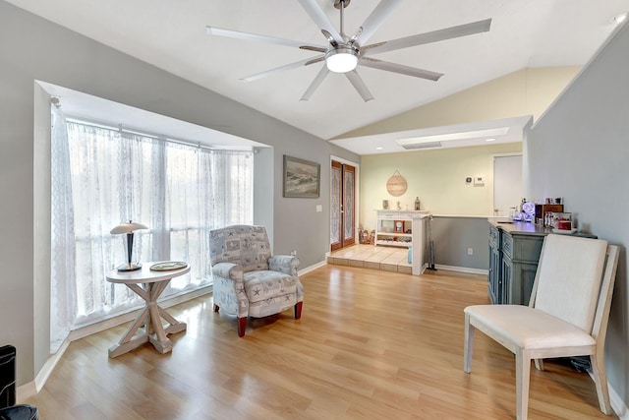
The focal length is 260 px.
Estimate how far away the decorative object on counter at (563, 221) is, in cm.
221.7
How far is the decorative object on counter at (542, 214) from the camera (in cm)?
256.3
